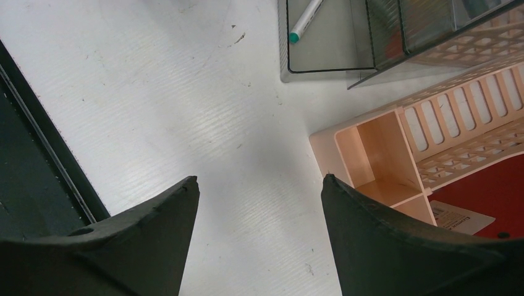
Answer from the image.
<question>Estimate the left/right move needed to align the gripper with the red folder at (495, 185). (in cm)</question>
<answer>right by 25.9 cm</answer>
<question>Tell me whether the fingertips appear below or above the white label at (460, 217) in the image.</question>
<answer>above</answer>
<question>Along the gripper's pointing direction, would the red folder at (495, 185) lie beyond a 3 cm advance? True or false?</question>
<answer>true</answer>
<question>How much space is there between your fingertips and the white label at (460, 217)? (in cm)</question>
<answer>24.2 cm</answer>
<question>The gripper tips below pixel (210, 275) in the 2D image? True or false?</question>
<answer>false</answer>
